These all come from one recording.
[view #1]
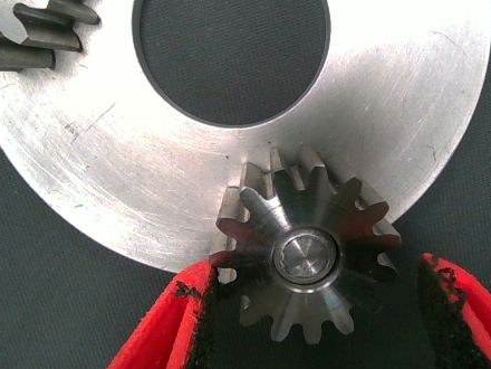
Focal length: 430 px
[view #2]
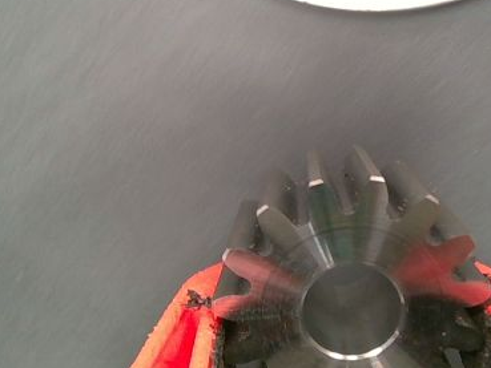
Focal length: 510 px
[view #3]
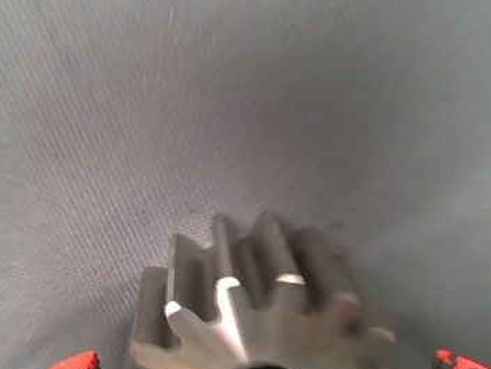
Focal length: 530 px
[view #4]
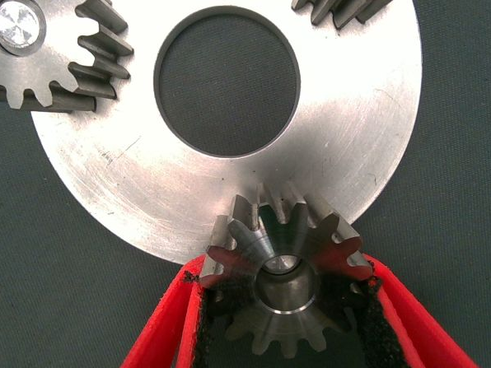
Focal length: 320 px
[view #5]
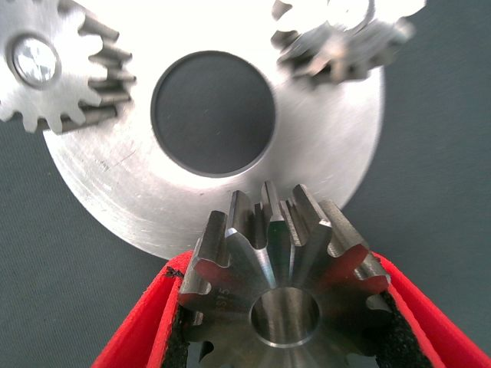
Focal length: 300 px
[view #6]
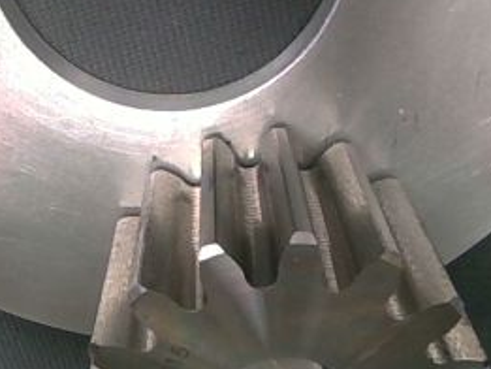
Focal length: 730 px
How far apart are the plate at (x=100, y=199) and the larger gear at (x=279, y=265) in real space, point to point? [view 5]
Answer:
3.7 in
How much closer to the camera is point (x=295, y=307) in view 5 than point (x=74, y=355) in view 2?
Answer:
3.1 in
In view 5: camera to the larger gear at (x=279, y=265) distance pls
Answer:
2.6 in
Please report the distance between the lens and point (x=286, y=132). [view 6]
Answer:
4.4 in
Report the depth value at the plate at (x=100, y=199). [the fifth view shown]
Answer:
5.0 in
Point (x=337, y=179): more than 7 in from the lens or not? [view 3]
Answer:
Nope
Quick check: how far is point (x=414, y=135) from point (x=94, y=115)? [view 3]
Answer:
2.5 in
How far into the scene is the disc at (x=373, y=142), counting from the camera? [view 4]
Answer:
4.6 in
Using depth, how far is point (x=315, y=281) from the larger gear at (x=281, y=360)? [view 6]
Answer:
0.7 in
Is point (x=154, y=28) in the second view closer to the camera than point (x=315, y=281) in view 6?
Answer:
Nope
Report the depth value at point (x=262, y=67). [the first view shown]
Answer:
4.7 in
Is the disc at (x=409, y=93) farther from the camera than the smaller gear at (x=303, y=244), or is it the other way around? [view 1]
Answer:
The disc
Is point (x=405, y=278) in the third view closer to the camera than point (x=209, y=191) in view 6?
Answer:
Nope
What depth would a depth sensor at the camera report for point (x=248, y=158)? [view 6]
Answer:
4.4 in
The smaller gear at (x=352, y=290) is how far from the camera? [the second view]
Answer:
3.0 in
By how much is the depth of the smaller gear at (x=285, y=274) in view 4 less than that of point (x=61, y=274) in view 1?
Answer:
2.1 in
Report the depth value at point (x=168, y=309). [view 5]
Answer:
2.6 in
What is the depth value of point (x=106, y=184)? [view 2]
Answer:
5.4 in
